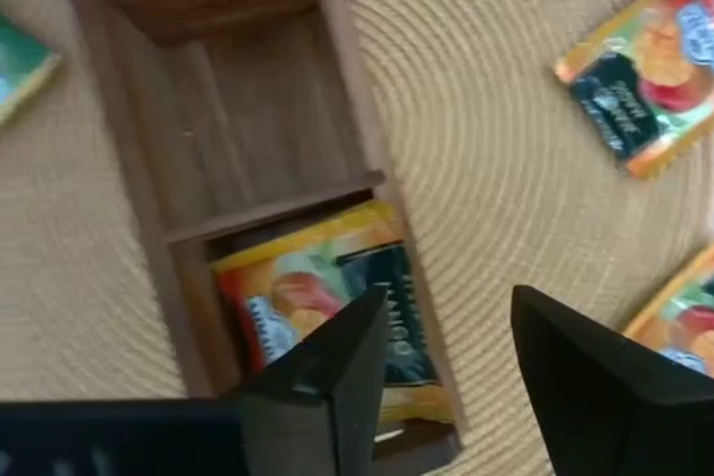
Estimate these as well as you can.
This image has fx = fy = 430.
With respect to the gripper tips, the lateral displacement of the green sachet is 15.9 cm to the left.
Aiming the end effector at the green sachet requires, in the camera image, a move up.
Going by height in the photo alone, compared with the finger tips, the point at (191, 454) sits lower.
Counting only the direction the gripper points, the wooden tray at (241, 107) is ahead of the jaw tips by 8.9 cm.
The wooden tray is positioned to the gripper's left.
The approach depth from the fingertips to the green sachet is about 7.9 cm.
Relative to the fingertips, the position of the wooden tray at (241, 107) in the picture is higher.
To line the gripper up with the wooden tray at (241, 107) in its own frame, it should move 8.4 cm to the left and 4.4 cm up.
